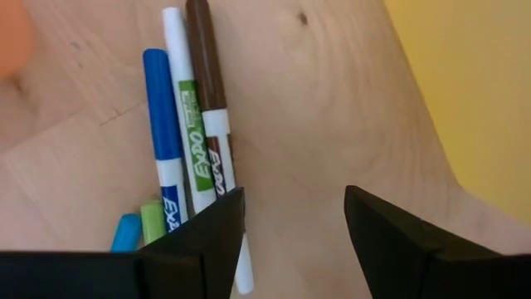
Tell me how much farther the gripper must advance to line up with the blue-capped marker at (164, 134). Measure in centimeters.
1.5 cm
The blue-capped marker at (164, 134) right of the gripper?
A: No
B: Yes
A
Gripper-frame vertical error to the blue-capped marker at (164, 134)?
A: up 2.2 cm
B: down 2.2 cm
A
